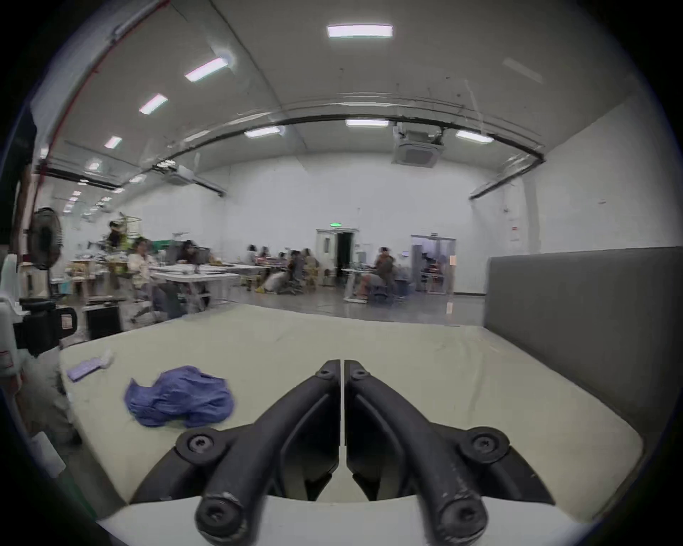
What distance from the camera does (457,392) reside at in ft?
1.66

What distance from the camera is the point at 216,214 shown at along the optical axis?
25.700ft

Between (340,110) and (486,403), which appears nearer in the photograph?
(486,403)

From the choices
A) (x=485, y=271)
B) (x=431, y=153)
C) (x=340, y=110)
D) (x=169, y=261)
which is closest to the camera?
(x=169, y=261)

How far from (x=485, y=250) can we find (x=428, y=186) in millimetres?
3269

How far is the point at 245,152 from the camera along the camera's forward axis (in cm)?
677.4

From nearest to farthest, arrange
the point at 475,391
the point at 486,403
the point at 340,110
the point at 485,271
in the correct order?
1. the point at 486,403
2. the point at 475,391
3. the point at 340,110
4. the point at 485,271

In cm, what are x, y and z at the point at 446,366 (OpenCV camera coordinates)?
(42.7, 38.0, 69.3)

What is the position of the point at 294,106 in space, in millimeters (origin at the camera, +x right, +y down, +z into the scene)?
(-1261, -4437, 4088)

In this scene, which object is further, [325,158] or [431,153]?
[325,158]

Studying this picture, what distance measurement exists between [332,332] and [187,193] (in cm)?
1148.4

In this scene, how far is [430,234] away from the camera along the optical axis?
6.79 m

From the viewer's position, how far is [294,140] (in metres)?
5.60

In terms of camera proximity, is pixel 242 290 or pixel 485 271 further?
pixel 485 271

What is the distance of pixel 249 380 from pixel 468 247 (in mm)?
7955

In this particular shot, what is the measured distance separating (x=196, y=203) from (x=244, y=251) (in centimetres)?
409.4

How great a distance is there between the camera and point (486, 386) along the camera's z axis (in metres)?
0.51

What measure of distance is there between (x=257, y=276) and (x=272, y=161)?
17.659 feet

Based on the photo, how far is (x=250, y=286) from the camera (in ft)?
16.13

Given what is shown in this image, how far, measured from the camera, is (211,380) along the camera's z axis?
1.437 feet

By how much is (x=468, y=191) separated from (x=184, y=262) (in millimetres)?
8816

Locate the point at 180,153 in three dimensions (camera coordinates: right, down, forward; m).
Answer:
(-4.410, -3.277, 3.701)

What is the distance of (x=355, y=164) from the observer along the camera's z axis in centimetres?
703.4
